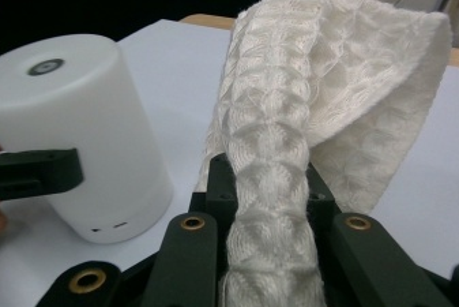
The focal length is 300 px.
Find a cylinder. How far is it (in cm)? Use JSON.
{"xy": [74, 126], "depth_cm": 14.7}
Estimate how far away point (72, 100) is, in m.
0.140
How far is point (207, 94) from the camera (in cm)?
35.0
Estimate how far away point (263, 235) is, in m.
0.067
